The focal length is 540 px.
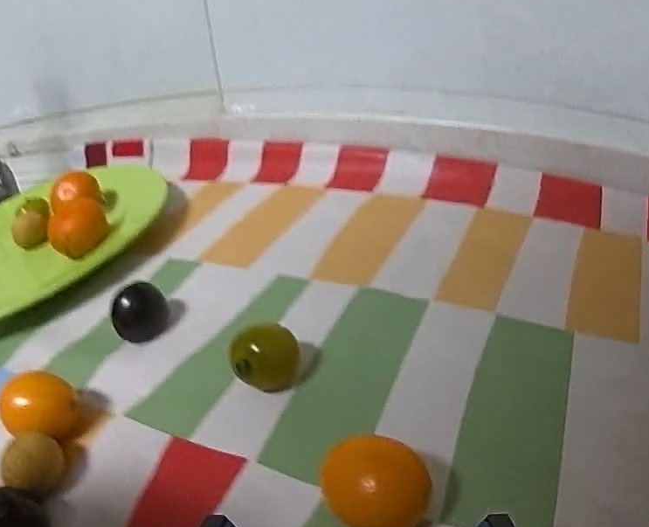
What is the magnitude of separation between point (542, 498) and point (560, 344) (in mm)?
83

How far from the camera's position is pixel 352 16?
0.36 meters

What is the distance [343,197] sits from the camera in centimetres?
36.4

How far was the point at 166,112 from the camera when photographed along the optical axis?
0.46 m

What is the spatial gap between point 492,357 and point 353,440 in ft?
0.29

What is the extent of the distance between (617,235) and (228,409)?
248mm

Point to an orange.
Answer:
(376, 485)

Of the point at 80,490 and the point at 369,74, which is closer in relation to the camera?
the point at 80,490

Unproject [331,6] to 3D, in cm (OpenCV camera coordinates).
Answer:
(0.2, -18.8, 36.0)

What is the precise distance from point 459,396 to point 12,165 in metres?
0.59

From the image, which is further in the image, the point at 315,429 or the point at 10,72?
the point at 10,72

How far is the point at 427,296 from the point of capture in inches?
10.20

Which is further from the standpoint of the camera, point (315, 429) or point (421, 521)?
point (315, 429)

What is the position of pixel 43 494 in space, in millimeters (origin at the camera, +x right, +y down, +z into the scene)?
(-112, 83, 175)

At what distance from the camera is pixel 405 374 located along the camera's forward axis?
0.21m

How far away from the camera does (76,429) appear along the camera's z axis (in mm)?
209

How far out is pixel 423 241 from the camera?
11.95 inches

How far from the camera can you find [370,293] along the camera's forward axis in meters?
0.27
